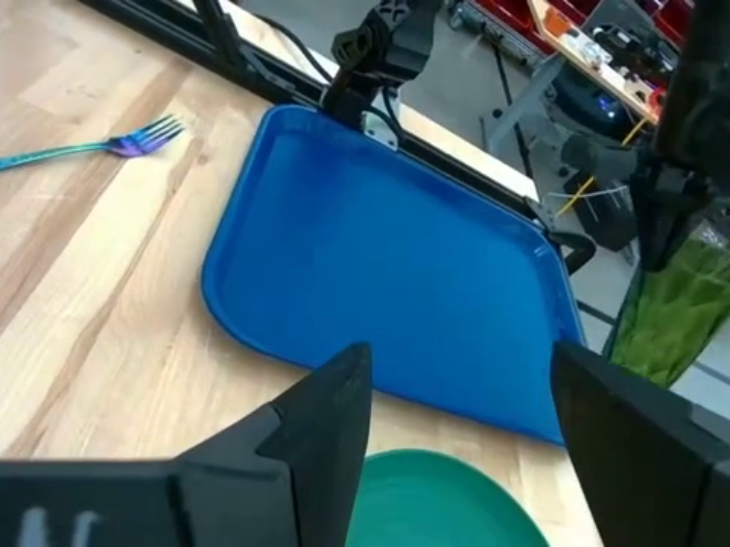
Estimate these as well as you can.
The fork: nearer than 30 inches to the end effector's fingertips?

yes

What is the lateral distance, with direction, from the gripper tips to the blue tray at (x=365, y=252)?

left: 2.3 inches

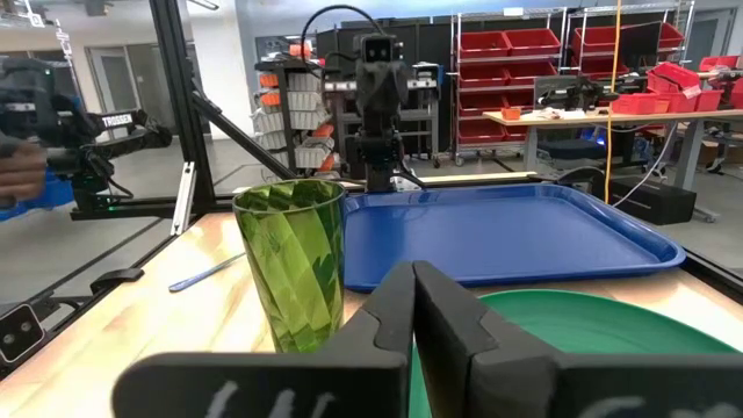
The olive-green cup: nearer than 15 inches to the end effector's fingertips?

yes

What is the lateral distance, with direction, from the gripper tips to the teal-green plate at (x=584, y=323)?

right: 7.0 inches

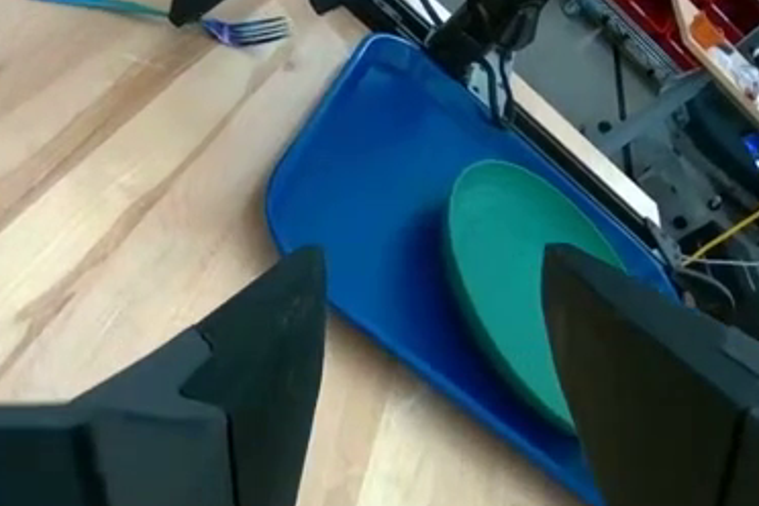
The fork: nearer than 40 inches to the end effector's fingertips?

yes

